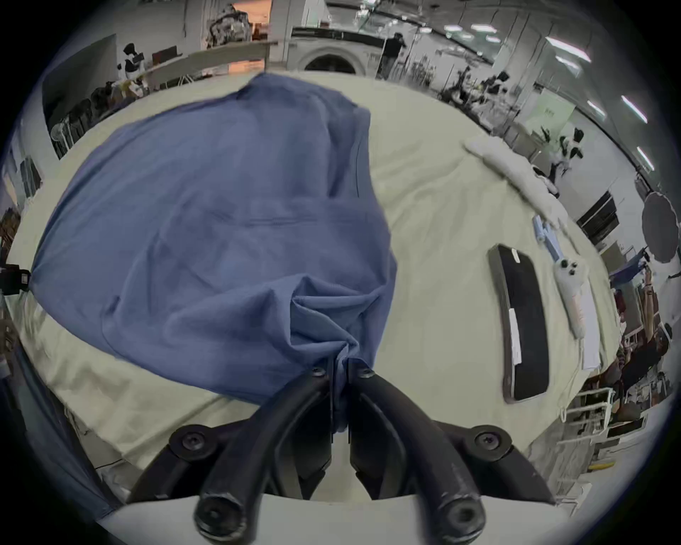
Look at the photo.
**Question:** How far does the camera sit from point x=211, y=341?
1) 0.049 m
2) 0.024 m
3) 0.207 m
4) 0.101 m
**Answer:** 4

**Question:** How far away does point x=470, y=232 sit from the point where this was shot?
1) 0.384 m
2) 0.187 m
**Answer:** 2

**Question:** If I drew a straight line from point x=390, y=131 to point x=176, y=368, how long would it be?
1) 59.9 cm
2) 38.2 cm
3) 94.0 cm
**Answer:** 2

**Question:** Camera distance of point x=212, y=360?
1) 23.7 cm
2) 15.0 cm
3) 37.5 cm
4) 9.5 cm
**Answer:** 4

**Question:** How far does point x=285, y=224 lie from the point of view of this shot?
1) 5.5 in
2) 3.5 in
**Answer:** 1

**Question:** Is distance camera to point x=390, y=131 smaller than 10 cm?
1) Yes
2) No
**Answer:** 2

